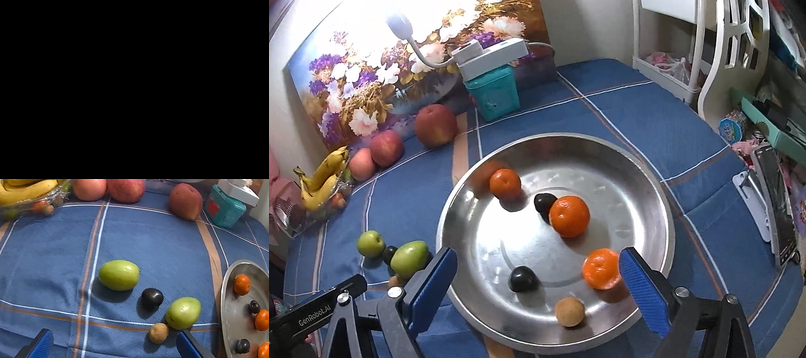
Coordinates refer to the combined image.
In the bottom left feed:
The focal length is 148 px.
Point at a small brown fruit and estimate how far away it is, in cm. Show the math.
Location: (158, 333)
Edges: (151, 342), (166, 324)
Size in the image = √((166 − 151)² + (342 − 324)²) = 23 px
Physical size ≈ 2.6 cm
Depth = focal length × physical size ÷ size in the image = 148 × 2.6 ÷ 23 = 16.7 cm
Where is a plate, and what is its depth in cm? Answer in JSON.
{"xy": [229, 309], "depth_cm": 18.7}
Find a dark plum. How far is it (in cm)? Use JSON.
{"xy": [152, 298], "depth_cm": 17.4}
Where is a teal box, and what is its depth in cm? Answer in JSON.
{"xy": [225, 207], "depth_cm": 21.7}
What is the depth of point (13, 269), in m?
0.206
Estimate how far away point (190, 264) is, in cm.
21.2
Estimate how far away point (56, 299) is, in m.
0.188
